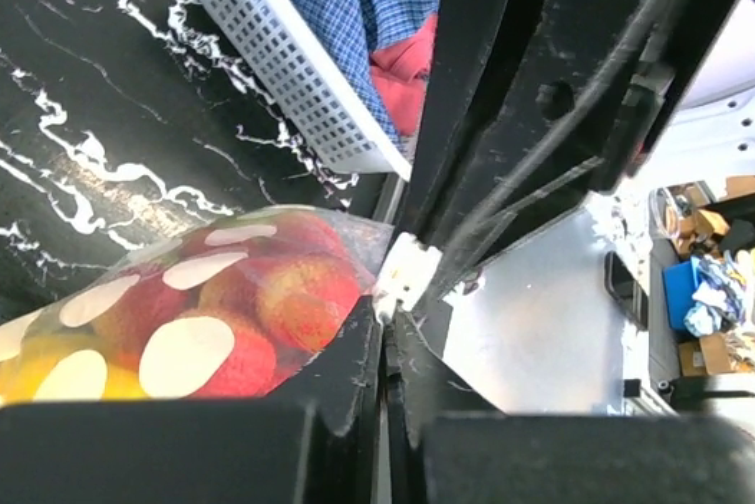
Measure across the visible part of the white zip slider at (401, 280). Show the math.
True span: about 1.4 cm
Endpoints: (380, 270), (424, 291)
Span in pixels = sqrt((424 - 380)^2 + (291 - 270)^2) = 49 px
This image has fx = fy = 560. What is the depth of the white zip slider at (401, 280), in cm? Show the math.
Depth = focal length * true span / span in pixels = 560 * 1.4 / 49 = 16.0 cm
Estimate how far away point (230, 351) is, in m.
0.171
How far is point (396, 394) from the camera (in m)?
0.088
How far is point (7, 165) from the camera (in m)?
0.332
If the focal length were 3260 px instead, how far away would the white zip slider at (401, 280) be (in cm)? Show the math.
Depth = focal length * true span / span in pixels = 3260 * 1.4 / 49 = 93.1 cm
